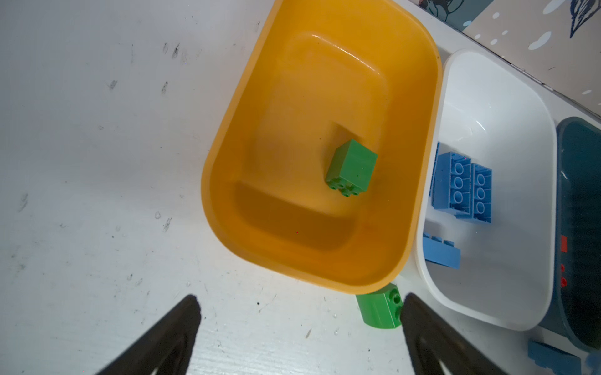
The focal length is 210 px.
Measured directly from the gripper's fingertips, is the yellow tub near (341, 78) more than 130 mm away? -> Yep.
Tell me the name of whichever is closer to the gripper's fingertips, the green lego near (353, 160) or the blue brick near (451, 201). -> green lego
